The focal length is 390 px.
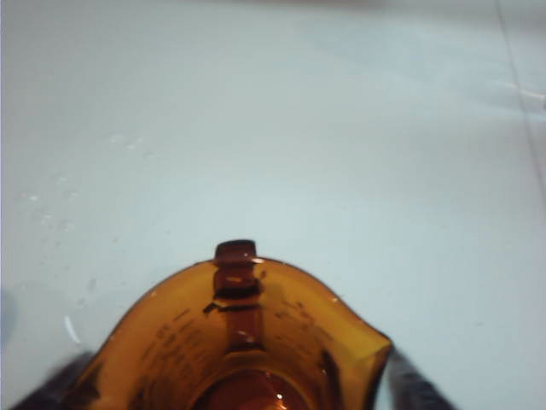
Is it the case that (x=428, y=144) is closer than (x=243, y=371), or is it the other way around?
(x=243, y=371)

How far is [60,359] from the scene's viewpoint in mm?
145

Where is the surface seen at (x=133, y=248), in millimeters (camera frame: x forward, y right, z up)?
(179, -66, -20)

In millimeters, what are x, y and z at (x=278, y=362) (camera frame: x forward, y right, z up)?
(128, 0, -52)

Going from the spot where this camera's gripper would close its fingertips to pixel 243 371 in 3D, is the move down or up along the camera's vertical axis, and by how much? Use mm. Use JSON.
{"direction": "down", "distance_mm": 20}

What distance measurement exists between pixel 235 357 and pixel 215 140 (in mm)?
138

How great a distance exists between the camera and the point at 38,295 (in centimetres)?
16.3

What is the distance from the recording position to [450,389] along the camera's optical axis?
138mm

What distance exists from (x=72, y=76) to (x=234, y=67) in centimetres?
11.7

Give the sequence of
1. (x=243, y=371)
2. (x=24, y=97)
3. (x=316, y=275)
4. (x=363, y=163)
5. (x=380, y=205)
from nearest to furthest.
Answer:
(x=243, y=371)
(x=316, y=275)
(x=380, y=205)
(x=363, y=163)
(x=24, y=97)

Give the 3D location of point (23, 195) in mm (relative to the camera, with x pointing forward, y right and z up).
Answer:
(202, -132, 4)

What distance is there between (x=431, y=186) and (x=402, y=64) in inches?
5.08

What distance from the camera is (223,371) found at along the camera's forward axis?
13.1 centimetres

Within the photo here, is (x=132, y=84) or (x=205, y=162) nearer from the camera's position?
(x=205, y=162)

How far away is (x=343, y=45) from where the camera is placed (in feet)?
1.025

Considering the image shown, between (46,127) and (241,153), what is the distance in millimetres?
124

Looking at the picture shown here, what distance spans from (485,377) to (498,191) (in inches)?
3.99

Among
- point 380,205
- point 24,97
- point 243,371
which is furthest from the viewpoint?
point 24,97

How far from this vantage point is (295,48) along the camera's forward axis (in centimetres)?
31.0

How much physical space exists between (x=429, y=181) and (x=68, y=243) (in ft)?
0.599

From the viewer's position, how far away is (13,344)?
0.149 m

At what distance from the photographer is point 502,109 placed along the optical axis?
252 mm

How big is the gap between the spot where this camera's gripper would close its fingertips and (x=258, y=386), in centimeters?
4.3

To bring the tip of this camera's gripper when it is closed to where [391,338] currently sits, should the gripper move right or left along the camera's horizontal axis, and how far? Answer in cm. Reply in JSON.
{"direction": "right", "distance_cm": 5.3}

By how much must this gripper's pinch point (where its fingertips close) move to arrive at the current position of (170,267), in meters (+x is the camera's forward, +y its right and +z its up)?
(0.076, -0.039, 0.009)

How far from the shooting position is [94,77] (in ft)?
0.923

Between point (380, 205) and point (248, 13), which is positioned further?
point (248, 13)
